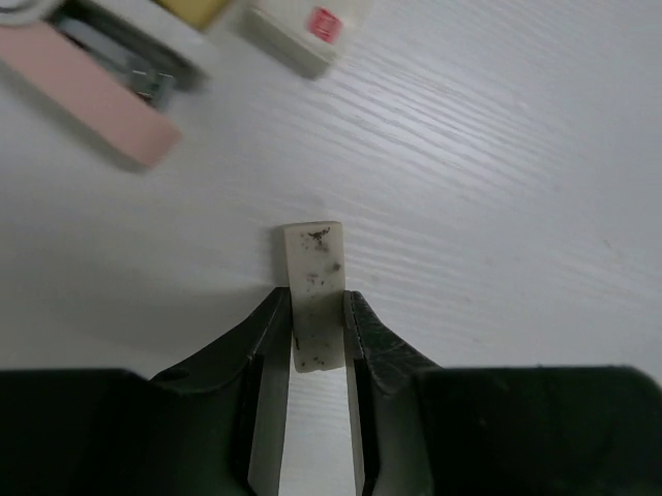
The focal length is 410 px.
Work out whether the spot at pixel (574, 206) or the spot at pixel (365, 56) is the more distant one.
the spot at pixel (574, 206)
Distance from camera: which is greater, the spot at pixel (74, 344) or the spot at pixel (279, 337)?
The more distant is the spot at pixel (74, 344).
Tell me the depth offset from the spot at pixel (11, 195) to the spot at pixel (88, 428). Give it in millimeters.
Around -98 millimeters, I think.
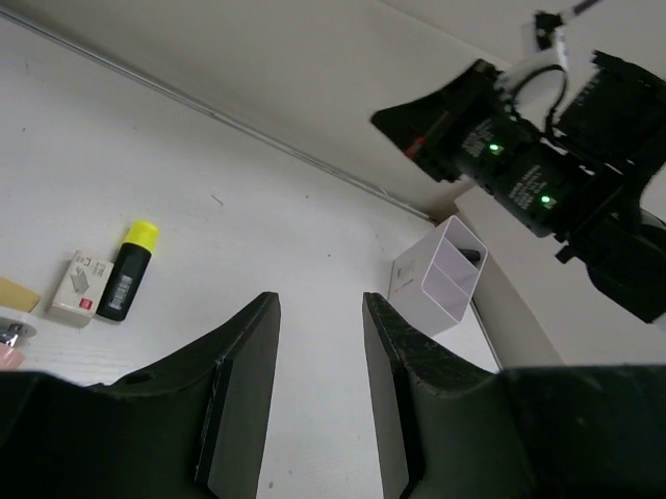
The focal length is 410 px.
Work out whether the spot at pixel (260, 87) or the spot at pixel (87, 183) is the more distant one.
the spot at pixel (260, 87)
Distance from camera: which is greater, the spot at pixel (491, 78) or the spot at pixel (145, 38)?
The more distant is the spot at pixel (145, 38).
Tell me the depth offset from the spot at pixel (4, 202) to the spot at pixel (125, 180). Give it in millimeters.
Around 97 millimeters, I think.
